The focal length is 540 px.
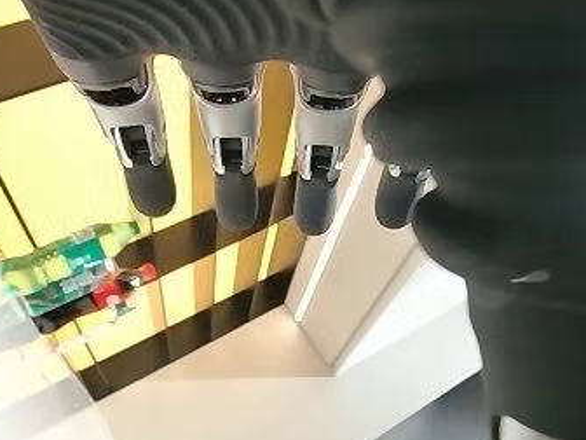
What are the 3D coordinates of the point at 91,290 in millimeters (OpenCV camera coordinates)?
(-352, 122, 938)

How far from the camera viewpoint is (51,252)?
2.799 feet

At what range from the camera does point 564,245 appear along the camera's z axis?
2.45 inches

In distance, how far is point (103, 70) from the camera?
0.334 ft

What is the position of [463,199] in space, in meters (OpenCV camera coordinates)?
(0.020, -0.002, 0.068)

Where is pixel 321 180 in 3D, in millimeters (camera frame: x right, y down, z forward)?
(9, -11, 176)

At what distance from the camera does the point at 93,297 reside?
95.0 cm

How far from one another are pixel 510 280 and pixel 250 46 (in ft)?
0.164

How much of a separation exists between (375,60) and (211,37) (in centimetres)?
2.9

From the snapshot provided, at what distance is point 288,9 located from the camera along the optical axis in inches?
3.02

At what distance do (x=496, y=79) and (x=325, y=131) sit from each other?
102mm

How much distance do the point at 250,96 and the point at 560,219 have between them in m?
0.103

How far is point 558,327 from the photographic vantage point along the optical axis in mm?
68

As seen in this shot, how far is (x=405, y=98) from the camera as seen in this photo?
66mm

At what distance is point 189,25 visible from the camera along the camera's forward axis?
0.277ft

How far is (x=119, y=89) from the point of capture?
0.379 feet

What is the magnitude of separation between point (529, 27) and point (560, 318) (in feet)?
0.109
